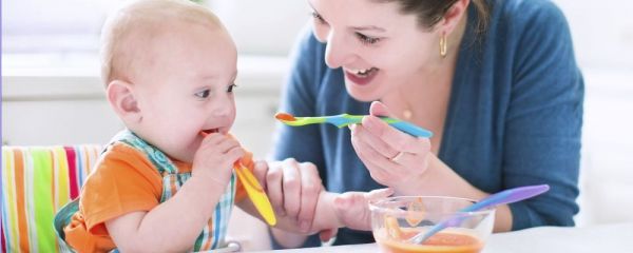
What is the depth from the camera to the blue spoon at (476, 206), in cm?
93.7
